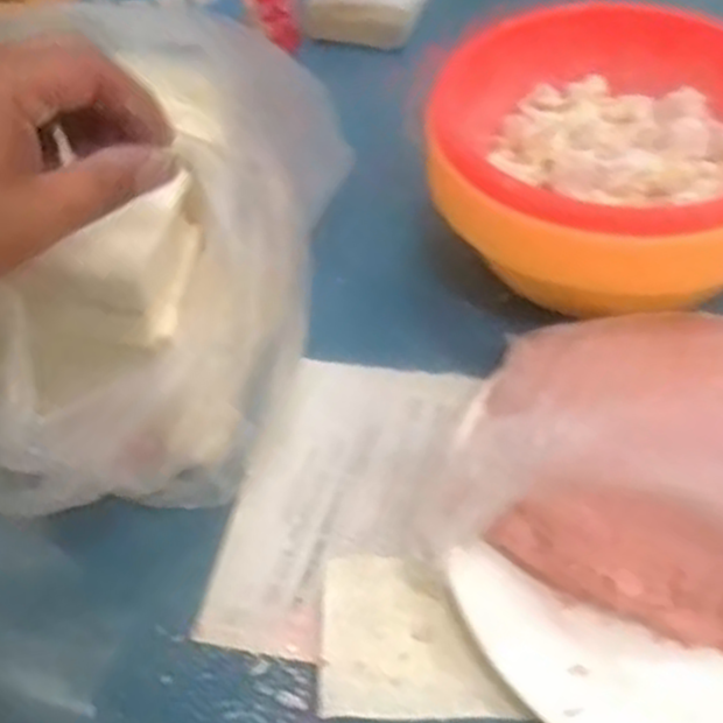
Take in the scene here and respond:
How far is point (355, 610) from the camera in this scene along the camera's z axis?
0.437 meters

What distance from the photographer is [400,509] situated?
1.557 ft

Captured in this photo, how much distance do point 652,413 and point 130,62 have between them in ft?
0.952

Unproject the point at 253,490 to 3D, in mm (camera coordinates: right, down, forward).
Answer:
(-55, 65, 481)

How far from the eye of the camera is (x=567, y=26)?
576mm

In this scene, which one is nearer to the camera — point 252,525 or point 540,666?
point 540,666

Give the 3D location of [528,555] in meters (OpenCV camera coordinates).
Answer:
(0.075, 0.086, 0.427)

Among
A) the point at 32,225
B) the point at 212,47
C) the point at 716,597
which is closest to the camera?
the point at 32,225

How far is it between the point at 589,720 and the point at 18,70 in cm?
32.4

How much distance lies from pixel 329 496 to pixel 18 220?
22.7cm

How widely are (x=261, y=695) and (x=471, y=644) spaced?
0.094 meters

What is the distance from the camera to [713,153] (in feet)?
1.754

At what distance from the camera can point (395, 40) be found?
0.745 meters

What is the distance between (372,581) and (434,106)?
0.264 m

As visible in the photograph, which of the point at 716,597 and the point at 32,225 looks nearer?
the point at 32,225

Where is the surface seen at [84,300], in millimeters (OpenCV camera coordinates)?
(-119, -26, 399)

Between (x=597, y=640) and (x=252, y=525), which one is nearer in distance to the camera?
(x=597, y=640)

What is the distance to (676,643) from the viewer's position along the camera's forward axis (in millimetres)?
409

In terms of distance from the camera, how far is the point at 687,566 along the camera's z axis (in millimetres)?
397

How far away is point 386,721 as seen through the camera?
40.6 centimetres

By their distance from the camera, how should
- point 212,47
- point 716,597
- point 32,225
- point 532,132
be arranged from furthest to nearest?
1. point 532,132
2. point 212,47
3. point 716,597
4. point 32,225

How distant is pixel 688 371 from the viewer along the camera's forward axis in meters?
0.456
